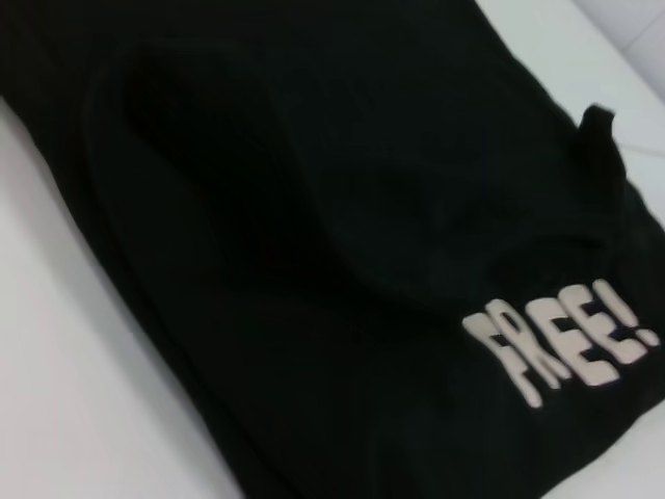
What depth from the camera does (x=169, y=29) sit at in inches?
12.90

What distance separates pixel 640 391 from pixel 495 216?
123 mm

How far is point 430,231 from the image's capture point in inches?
13.26

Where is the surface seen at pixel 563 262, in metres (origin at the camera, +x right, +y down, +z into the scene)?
(0.145, 0.006, 0.387)

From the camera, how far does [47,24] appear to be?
0.28 m

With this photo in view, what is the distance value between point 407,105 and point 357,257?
17.0 centimetres

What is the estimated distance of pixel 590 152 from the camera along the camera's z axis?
49.9 cm

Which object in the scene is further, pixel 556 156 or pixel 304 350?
pixel 556 156

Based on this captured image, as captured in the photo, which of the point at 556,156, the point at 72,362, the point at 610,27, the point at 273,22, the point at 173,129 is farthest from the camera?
the point at 610,27

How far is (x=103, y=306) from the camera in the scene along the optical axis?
0.713 feet

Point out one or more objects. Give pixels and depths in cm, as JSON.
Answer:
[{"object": "shirt", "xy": [312, 260], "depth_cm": 26.5}]

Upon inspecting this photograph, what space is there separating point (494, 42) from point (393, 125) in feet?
0.81

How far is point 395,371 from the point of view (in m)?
0.26

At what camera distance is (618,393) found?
331 millimetres

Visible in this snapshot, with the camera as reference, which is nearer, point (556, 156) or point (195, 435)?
point (195, 435)

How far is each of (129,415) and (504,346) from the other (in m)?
0.18

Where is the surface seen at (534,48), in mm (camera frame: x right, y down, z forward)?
(214, -210, 654)

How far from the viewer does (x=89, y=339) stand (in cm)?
20.7
